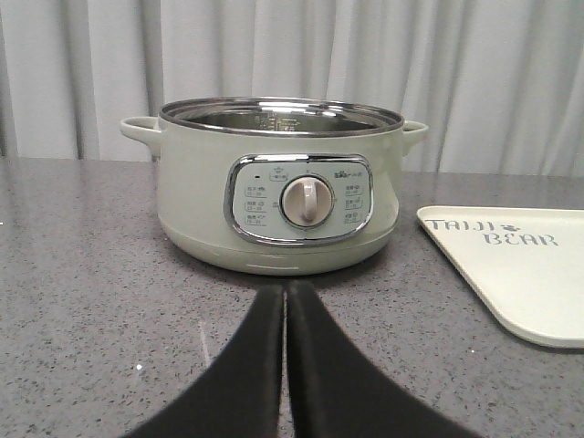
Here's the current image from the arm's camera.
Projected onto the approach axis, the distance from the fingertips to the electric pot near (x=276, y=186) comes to 223 millimeters.
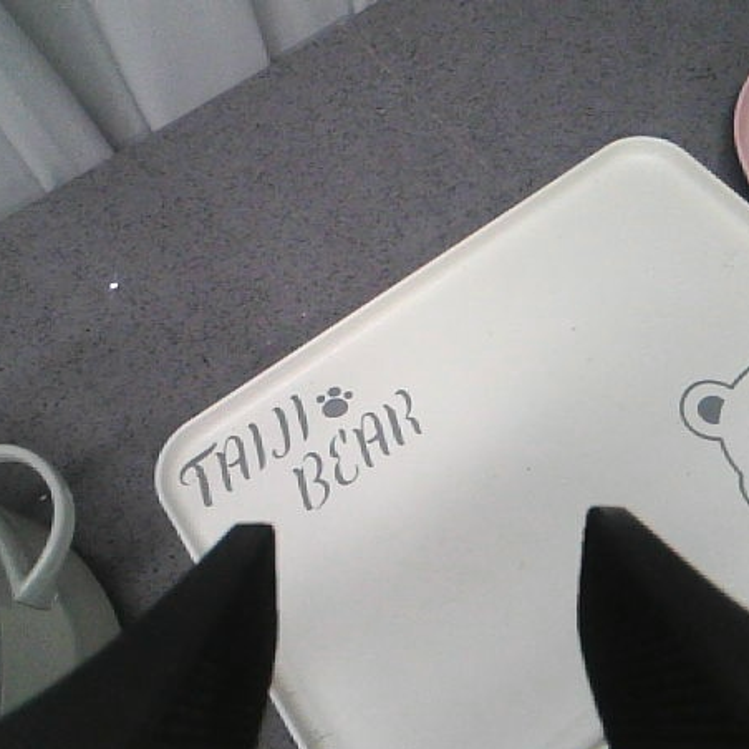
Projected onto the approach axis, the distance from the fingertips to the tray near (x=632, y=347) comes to 337 millimeters.
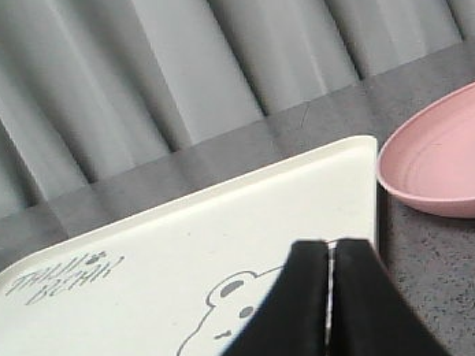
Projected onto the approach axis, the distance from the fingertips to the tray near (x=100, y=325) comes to 289 millimeters.
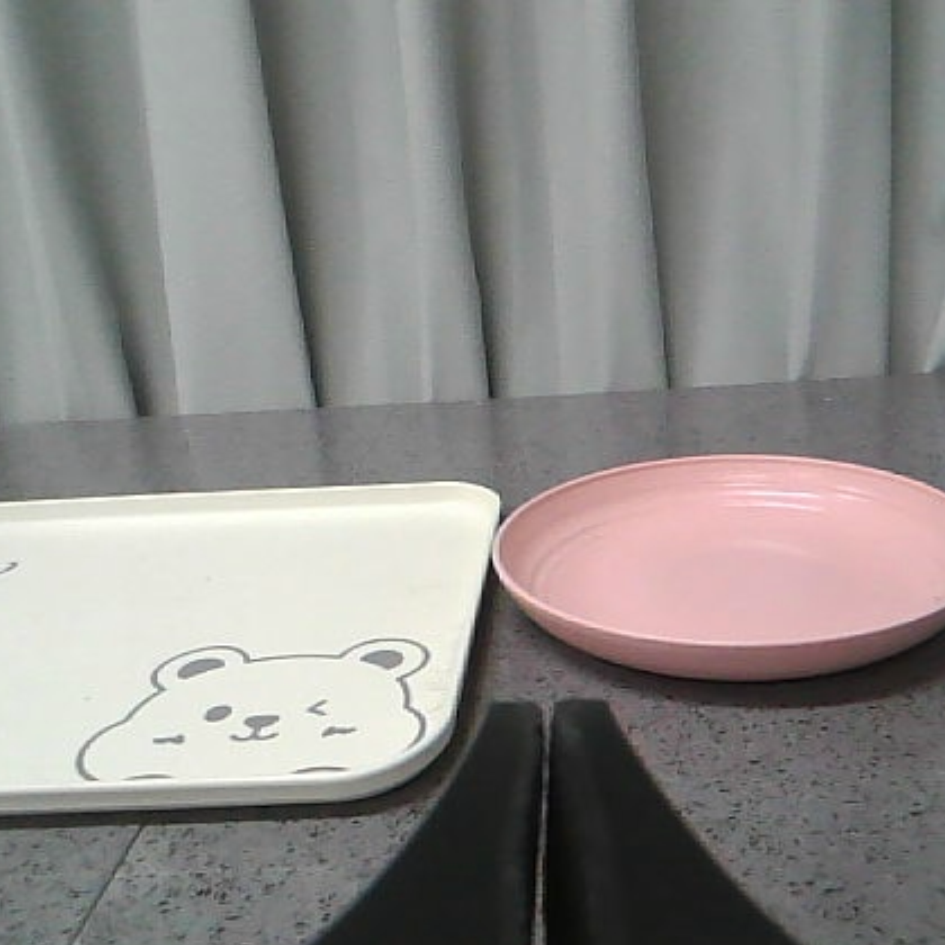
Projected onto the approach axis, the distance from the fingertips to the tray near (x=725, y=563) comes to 339 millimeters.
